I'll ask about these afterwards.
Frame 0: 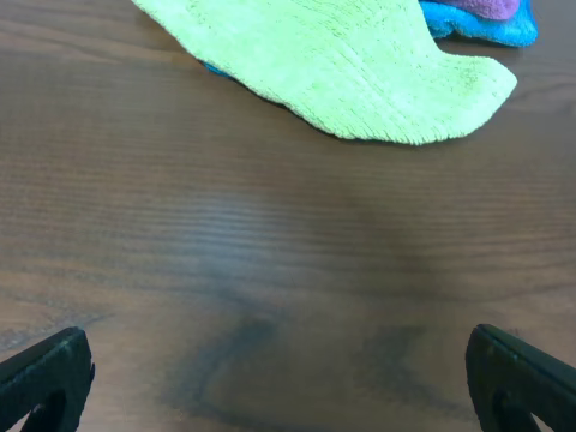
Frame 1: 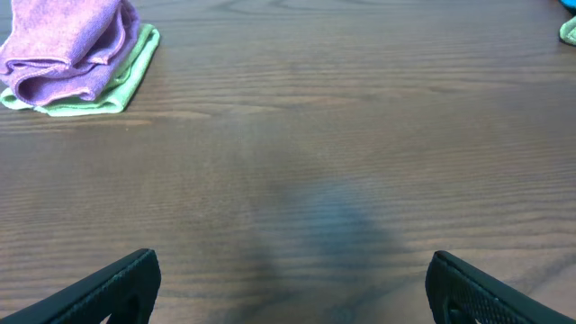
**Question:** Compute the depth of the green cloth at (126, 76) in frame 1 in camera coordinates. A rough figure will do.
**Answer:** Somewhere near 0.32 m.

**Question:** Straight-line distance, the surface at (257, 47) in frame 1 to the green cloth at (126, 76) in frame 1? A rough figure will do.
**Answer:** About 0.16 m apart.

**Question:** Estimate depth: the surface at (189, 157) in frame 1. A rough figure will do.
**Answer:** 0.27 m, roughly.

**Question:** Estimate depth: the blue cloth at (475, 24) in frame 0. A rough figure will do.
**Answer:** I'd estimate 0.34 m.

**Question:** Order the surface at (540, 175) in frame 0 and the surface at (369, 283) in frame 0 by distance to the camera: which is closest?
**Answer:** That's the surface at (369, 283) in frame 0.

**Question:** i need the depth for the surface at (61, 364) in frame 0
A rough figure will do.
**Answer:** Approximately 0.08 m.

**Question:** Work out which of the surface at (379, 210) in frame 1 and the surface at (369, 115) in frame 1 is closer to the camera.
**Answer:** The surface at (379, 210) in frame 1, I think.

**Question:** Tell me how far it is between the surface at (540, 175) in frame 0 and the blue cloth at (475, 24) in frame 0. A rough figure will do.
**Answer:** Looks like 0.14 m.

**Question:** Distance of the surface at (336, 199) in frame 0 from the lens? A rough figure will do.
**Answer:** Maybe 0.24 m.

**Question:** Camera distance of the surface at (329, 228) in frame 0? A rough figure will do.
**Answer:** 0.23 m.

